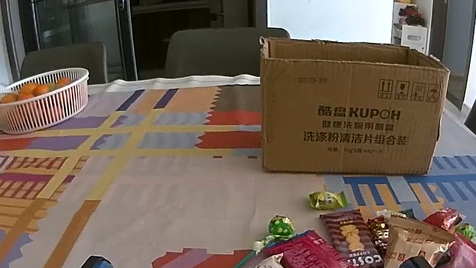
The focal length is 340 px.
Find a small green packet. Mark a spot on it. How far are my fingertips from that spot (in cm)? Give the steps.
Where the fingertips would meet: pixel (255, 251), depth ≈ 13.1 cm
Small green packet: pixel (326, 198), depth ≈ 37.2 cm
Ahead = object depth - fingertip depth = 37.2 - 13.1 = 24.1 cm
Right of the fingertips ≈ 7.8 cm
Down from the fingertips ≈ 0.6 cm
Total distance = sqrt(ahead^2 + right^2 + down^2) = sqrt(24.1^2 + 7.8^2 + 0.6^2) = 25.3 cm
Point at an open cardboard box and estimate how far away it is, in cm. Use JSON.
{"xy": [351, 111], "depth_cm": 39.1}
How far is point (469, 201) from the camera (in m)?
0.38
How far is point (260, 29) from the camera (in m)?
0.95
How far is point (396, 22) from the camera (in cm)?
348.9
